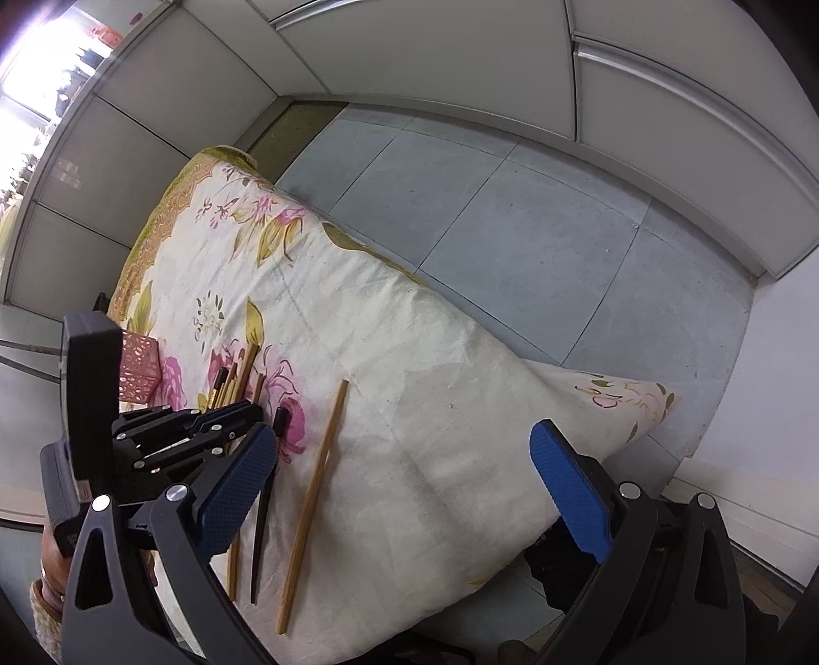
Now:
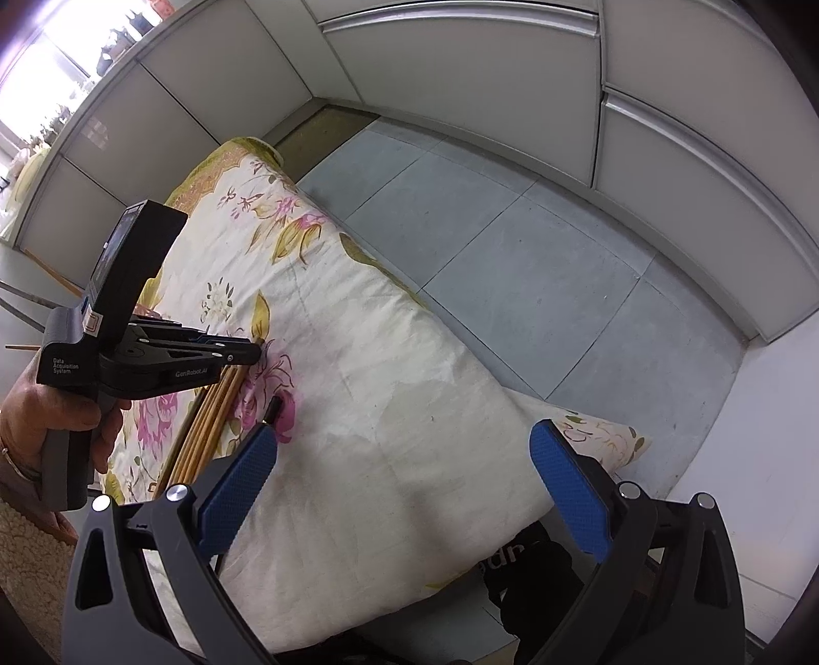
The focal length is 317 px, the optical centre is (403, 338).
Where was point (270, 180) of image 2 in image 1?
[244, 183]
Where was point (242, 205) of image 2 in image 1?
[219, 213]
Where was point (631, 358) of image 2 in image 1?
[644, 309]
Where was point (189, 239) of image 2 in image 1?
[173, 257]
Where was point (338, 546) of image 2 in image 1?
[372, 554]
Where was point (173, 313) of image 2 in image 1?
[168, 334]
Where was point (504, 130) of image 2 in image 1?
[477, 95]
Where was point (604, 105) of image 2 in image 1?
[577, 55]
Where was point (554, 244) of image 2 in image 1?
[547, 203]
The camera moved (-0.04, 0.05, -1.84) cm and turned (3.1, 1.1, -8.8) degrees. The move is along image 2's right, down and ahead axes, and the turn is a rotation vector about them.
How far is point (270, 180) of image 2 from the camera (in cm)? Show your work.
Match in image 1: (244, 183)
Lens distortion: too large to triangulate
Estimated depth ≈ 35.7 cm
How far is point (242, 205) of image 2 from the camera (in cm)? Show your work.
Match in image 1: (219, 213)
Lens distortion: too large to triangulate
Estimated depth ≈ 35.8 cm
